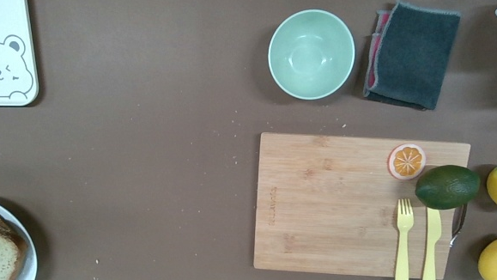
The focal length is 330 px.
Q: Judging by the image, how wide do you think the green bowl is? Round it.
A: Just about 12 cm.
